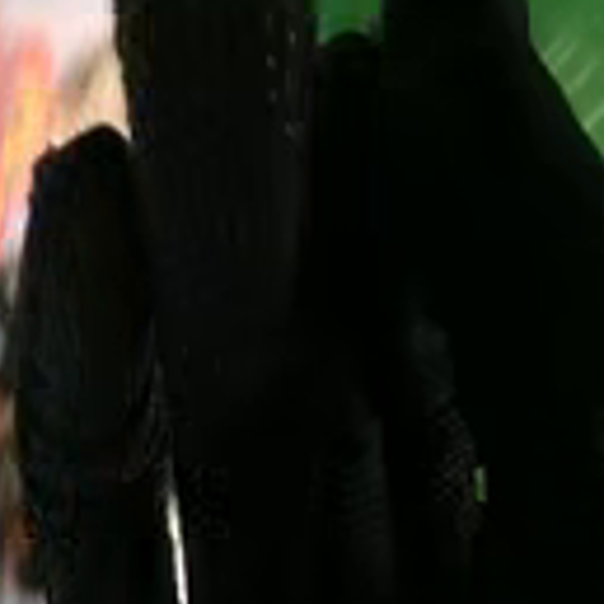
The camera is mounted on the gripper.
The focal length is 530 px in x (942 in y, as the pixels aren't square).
Query: How far does the camera sit from pixel (x=35, y=16)?
[A] 22 centimetres
[B] 14 centimetres
Result: A
Query: distance between pixel (x=91, y=11) and pixel (x=35, y=16)?
[A] 6 centimetres
[B] 3 centimetres
[C] 11 centimetres
[D] 22 centimetres
Result: B
Query: If I'm looking through this camera, how far away is pixel (x=91, y=11)?
[A] 25 centimetres
[B] 12 centimetres
[C] 49 centimetres
[D] 6 centimetres
Result: A
